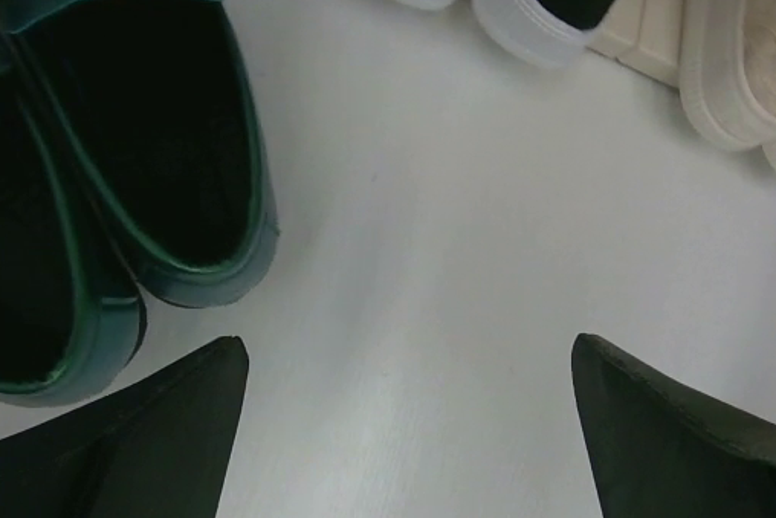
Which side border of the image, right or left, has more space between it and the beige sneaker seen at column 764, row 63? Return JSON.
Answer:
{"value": "left"}
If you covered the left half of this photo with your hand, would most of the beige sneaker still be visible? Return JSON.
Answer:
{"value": "yes"}
